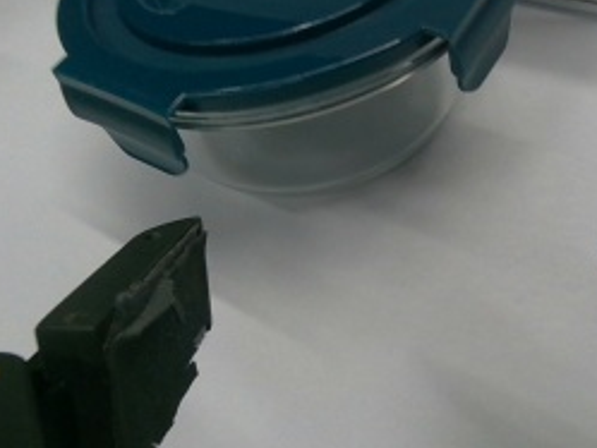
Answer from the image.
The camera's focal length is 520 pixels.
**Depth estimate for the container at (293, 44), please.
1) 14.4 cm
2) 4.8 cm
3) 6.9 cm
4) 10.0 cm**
1

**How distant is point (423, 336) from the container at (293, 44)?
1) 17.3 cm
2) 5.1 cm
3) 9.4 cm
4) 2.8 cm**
3

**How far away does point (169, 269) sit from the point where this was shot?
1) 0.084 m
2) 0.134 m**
1

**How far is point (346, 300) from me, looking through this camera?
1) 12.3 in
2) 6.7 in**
2

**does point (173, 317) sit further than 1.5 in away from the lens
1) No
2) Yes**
2

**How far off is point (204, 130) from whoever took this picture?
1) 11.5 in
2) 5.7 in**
2

